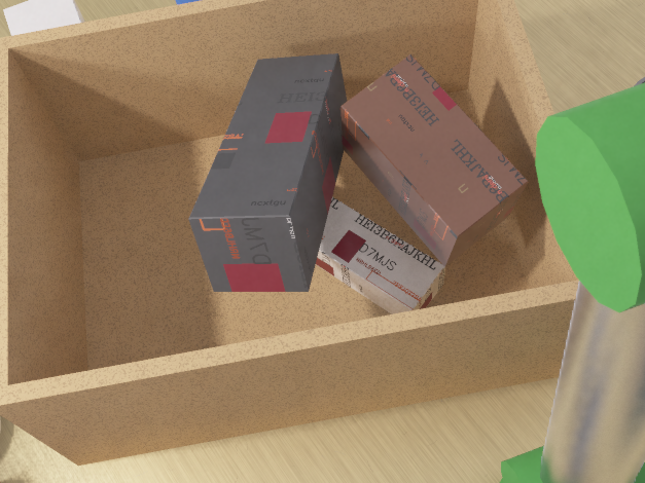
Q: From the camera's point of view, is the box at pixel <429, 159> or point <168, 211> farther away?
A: Point <168, 211>.
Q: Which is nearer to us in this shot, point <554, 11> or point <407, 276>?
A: Point <407, 276>.
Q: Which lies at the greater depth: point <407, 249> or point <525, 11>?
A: Point <525, 11>.
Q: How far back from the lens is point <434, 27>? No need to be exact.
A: Approximately 733 millimeters.
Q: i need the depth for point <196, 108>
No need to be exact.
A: Approximately 777 millimeters.
